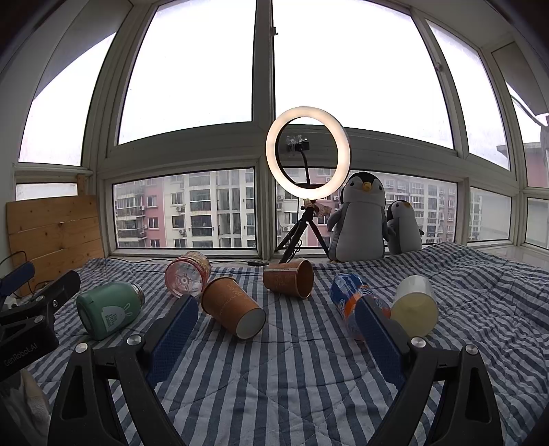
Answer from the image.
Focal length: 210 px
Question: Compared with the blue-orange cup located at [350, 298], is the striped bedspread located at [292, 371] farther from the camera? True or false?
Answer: False.

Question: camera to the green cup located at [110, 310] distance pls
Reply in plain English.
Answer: About 22.9 centimetres.

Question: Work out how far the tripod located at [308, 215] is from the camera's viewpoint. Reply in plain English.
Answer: The camera is 59.9 centimetres from the tripod located at [308, 215].

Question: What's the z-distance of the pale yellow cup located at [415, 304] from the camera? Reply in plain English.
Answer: Somewhere near 22.7 centimetres.

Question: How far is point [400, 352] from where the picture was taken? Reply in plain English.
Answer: Its depth is about 6.2 centimetres.

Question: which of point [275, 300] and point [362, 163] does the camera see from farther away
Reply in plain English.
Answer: Point [362, 163] lies farther out.

